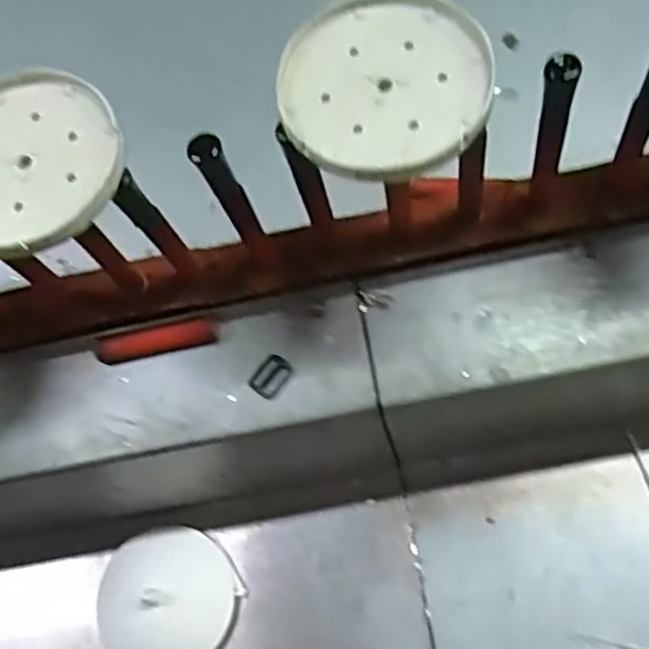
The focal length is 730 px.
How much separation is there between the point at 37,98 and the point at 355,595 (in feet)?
1.542

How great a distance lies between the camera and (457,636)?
614mm

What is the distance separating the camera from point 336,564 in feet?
2.143

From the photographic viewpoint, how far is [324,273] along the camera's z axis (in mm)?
538

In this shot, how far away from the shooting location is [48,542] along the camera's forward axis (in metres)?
0.726

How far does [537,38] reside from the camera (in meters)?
0.667

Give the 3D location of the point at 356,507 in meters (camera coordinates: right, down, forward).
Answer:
(0.029, 0.168, 0.672)

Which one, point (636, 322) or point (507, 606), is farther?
point (507, 606)

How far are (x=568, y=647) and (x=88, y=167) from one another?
0.518 metres

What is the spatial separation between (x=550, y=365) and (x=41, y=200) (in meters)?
0.343

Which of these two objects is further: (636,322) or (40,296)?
(40,296)

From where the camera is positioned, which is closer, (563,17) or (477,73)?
(477,73)

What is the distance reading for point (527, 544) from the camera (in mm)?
631

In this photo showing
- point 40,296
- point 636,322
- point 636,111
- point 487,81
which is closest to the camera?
point 487,81

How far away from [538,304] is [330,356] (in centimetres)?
15.4

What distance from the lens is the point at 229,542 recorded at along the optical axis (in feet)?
2.244

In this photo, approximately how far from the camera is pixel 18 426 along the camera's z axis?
1.826ft

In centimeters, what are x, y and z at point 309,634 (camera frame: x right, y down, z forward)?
(-1.3, 27.2, 64.0)

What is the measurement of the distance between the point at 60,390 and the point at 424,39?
1.195 ft

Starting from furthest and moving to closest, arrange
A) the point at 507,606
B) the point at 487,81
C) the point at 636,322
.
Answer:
the point at 507,606
the point at 636,322
the point at 487,81

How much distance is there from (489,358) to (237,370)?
7.19 inches

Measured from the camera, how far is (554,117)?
1.428 feet

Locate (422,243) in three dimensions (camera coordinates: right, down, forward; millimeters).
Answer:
(71, -59, 533)
